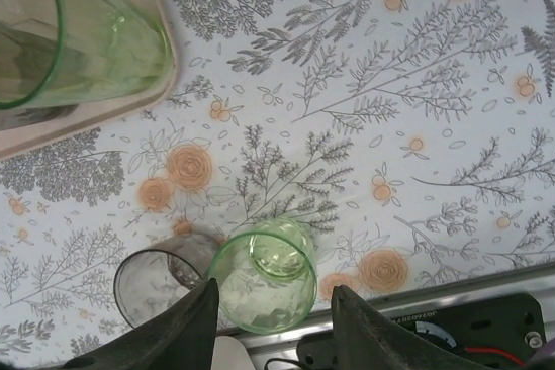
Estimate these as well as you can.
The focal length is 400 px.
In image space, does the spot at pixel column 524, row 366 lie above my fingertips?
No.

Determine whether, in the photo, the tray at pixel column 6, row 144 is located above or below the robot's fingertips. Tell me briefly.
In the photo, the tray at pixel column 6, row 144 is above the robot's fingertips.

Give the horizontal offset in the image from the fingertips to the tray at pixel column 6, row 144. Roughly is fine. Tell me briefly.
Roughly 0.24 metres left.

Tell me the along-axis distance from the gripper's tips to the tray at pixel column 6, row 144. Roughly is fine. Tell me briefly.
Something like 0.21 metres.

